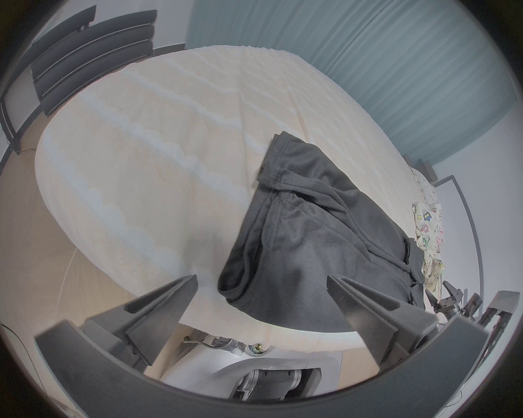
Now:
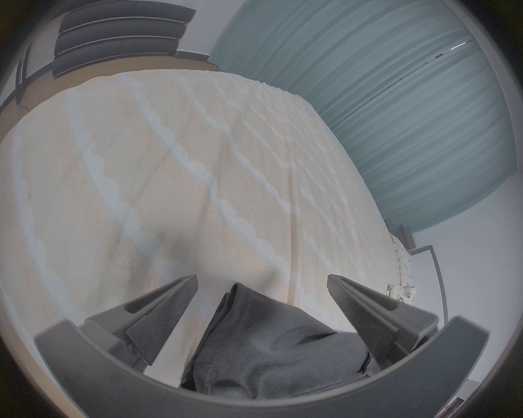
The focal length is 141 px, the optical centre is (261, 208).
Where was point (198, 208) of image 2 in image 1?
[237, 103]
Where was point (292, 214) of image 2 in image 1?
[298, 114]
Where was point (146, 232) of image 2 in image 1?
[213, 111]
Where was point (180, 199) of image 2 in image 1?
[226, 101]
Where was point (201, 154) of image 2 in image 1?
[228, 85]
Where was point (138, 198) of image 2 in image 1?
[203, 101]
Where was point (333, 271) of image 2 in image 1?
[344, 155]
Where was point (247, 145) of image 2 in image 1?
[253, 81]
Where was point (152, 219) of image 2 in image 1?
[214, 107]
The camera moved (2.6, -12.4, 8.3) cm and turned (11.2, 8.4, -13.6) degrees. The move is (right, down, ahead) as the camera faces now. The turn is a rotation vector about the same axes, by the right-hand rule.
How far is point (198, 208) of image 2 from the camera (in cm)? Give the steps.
Match in image 1: (237, 103)
Lens distortion: too large to triangulate
Depth ≈ 11.7 cm
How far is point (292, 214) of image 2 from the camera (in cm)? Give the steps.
Match in image 1: (298, 114)
Lens distortion: too large to triangulate
Depth ≈ 19.8 cm
